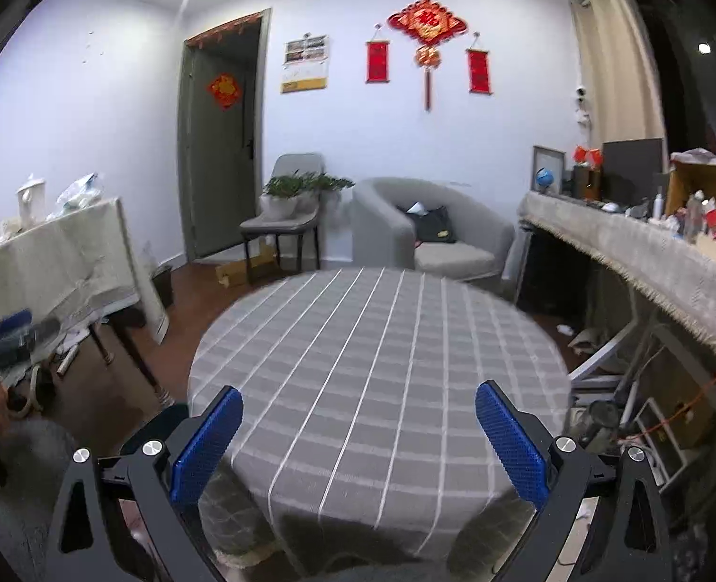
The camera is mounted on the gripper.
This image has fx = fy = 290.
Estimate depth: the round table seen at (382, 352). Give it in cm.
33.9 cm, roughly.
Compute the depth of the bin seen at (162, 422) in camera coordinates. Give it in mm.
The camera is 480 mm from the bin seen at (162, 422).
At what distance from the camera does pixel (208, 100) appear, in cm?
193.9 cm from the camera.
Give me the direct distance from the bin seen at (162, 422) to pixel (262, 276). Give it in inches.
That's roughly 58.5 in.
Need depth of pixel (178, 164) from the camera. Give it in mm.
The camera is 1947 mm from pixel (178, 164).
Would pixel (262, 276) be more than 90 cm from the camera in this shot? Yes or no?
yes
